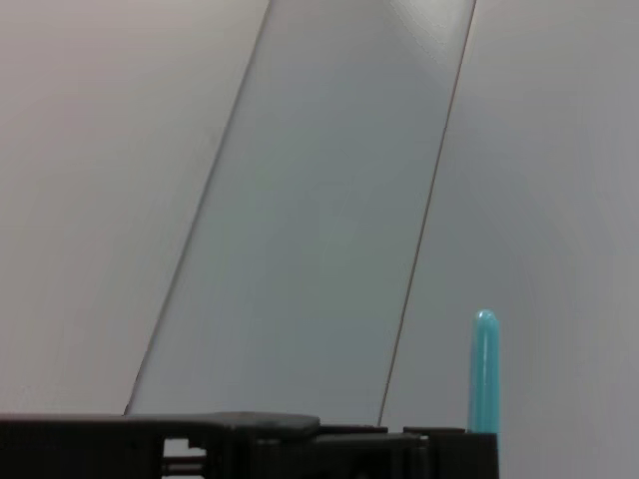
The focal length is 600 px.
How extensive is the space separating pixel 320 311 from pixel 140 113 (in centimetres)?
38.0

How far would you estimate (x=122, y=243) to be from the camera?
76.7 centimetres

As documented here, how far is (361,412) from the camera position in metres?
0.53

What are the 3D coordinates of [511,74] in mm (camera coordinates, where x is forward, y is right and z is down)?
(572, 174, -157)

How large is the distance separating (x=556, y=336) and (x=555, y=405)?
0.162 ft

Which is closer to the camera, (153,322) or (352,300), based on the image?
(352,300)

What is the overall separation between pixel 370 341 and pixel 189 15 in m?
0.55

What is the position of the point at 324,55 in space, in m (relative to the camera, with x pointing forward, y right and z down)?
(0.791, -0.002, -0.242)

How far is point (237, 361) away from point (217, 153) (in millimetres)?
332

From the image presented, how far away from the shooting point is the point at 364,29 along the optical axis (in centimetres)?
75.3

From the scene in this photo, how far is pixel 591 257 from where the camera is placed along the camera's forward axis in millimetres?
451

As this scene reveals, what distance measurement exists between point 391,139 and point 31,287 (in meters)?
0.44

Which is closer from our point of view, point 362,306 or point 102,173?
point 362,306

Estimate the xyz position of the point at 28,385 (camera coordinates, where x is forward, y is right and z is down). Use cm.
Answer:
(68.8, -33.5, 16.3)

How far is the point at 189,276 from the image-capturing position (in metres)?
0.80

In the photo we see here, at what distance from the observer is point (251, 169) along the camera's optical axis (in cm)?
80.2

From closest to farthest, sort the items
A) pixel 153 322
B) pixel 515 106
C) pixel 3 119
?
pixel 515 106 → pixel 3 119 → pixel 153 322

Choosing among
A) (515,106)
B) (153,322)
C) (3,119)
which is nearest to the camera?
(515,106)

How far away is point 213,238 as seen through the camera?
0.80 meters

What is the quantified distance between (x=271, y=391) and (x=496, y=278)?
25.8 centimetres

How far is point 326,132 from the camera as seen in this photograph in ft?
2.38

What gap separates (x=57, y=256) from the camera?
0.71m

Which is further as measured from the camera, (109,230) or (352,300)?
(109,230)
